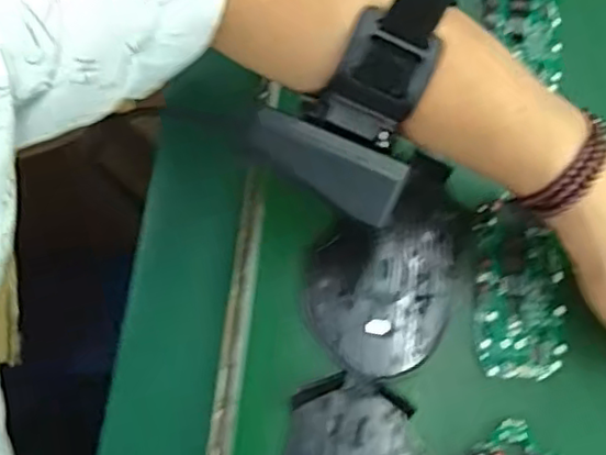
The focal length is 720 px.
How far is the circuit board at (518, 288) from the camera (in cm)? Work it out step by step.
Edges: (504, 197), (506, 379)
Actual size ≈ 9.2 cm
Size in pixels = √((506 − 504)² + (379 − 197)²) = 182 px
Distance = focal length × actual size ÷ size in pixels = 720 × 9.2 ÷ 182 = 36.4 cm
